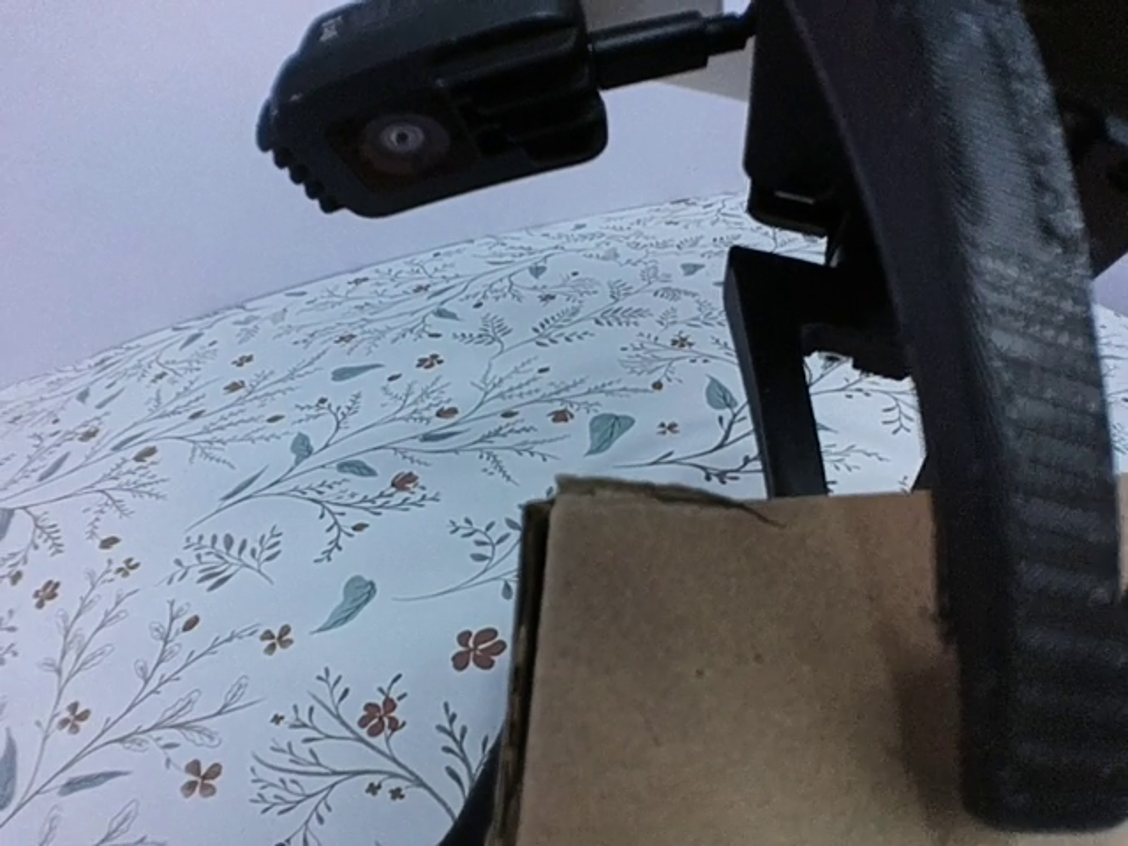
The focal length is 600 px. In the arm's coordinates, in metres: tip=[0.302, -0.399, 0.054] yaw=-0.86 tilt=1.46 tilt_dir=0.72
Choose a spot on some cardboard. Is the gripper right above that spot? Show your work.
Cardboard: pixel (734, 677)
Where the gripper would land: (574, 826)
Error right in the picture ≈ 0.017 m
Error up in the picture ≈ -0.023 m (measured in the arm's xy plane; from this camera angle, the point appears above the landing spot)
Picture right, in the arm's axes = (cos(yaw), sin(yaw)) = (cos(-0.86), sin(-0.86)) = (0.652, -0.758)
Picture up, in the arm's axes = (-sin(yaw), cos(yaw)) = (0.758, 0.652)
Move = error right × picture right + error up × picture up = 0.017 × (0.652, -0.758) + (-0.023) × (0.758, 0.652) = (-0.006, -0.028) m
Goal = tip + move = (0.302, -0.399) + (-0.006, -0.028) = (0.296, -0.427) m
Distance to move = √((-0.006)² + (-0.028)²) = 0.029 m
Lined up (within 0.02 m)? 0.029 ≥ 0.02, so no
